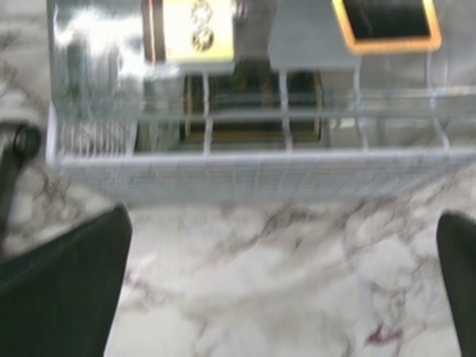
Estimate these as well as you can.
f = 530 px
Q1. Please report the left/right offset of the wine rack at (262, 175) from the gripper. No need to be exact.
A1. 16 millimeters to the left

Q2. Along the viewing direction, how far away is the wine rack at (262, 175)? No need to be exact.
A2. 272 millimeters

